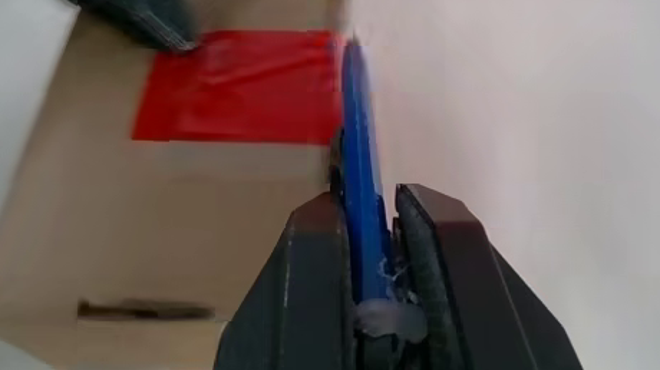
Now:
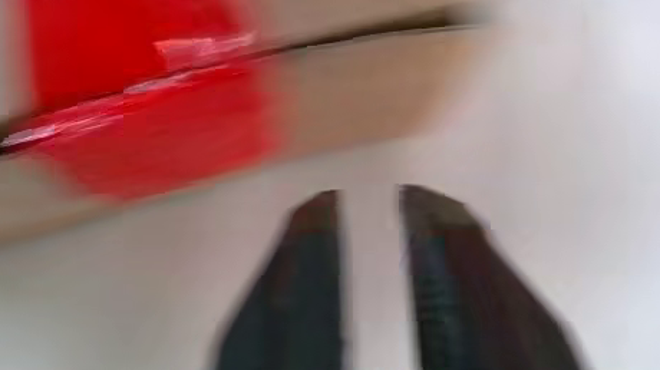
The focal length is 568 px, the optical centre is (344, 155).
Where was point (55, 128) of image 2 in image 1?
moved
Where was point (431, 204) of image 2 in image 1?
on the gripper
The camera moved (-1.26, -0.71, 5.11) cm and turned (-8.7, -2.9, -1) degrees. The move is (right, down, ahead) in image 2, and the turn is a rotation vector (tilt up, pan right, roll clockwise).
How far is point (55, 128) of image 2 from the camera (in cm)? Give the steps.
In image 1: it moved, so can't triangulate
Depth by eye: about 10.7 cm
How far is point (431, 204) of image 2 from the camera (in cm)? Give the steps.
In image 1: it moves with the camera, so can't triangulate
Depth by eye: about 8.7 cm
